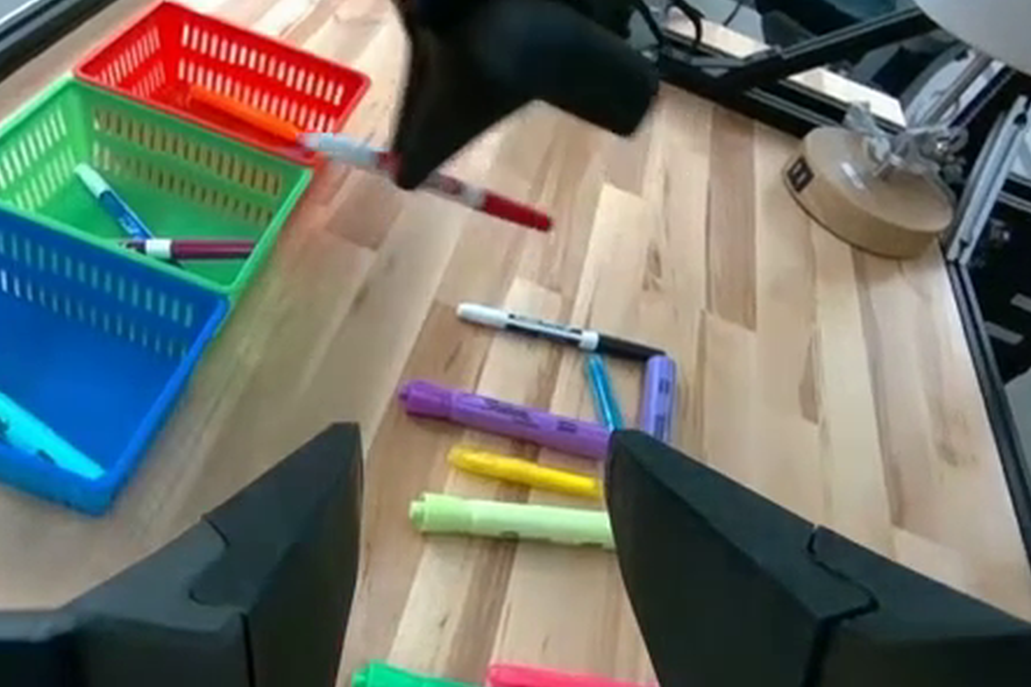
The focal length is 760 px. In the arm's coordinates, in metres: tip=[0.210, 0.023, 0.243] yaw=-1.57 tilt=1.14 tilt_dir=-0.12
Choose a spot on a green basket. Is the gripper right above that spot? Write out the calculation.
Green basket: pixel (210, 189)
Spot straight below the gripper: below the picture
Gap right in the picture ≈ -0.095 m
Gap up in the picture ≈ 0.317 m
Picture right, in the arm's axes = (cos(yaw), sin(yaw)) = (cos(-1.57), sin(-1.57)) = (0.001, -1.000)
Picture up, in the arm's axes = (-sin(yaw), cos(yaw)) = (1.000, 0.001)
Move = gap right × picture right + gap up × picture up = -0.095 × (0.001, -1.000) + 0.317 × (1.000, 0.001) = (0.317, 0.095) m
Goal = tip + move = (0.210, 0.023) + (0.317, 0.095) = (0.527, 0.118) m
Length of the move = √(0.317² + 0.095²) = 0.331 m
Lined up (within 0.02 m)? 0.331 ≥ 0.02, so no
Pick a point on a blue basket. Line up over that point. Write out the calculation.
Blue basket: pixel (82, 329)
Spot straight below the gripper: below the picture
Gap right in the picture ≈ -0.137 m
Gap up in the picture ≈ 0.211 m
Picture right, in the arm's axes = (cos(yaw), sin(yaw)) = (cos(-1.57), sin(-1.57)) = (0.001, -1.000)
Picture up, in the arm's axes = (-sin(yaw), cos(yaw)) = (1.000, 0.001)
Move = gap right × picture right + gap up × picture up = -0.137 × (0.001, -1.000) + 0.211 × (1.000, 0.001) = (0.211, 0.137) m
Goal = tip + move = (0.210, 0.023) + (0.211, 0.137) = (0.421, 0.160) m
Length of the move = √(0.211² + 0.137²) = 0.252 m
Lined up already (within 0.02 m)? 0.252 ≥ 0.02, so no
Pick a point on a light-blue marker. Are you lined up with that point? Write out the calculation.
Light-blue marker: pixel (608, 411)
Spot straight below the gripper: below the picture
Gap right in the picture ≈ 0.157 m
Gap up in the picture ≈ 0.216 m
Picture right, in the arm's axes = (cos(yaw), sin(yaw)) = (cos(-1.57), sin(-1.57)) = (0.001, -1.000)
Picture up, in the arm's axes = (-sin(yaw), cos(yaw)) = (1.000, 0.001)
Move = gap right × picture right + gap up × picture up = 0.157 × (0.001, -1.000) + 0.216 × (1.000, 0.001) = (0.216, -0.157) m
Goal = tip + move = (0.210, 0.023) + (0.216, -0.157) = (0.426, -0.134) m
Length of the move = √(0.216² + (-0.157)²) = 0.267 m
Lined up (within 0.02 m)? 0.267 ≥ 0.02, so no
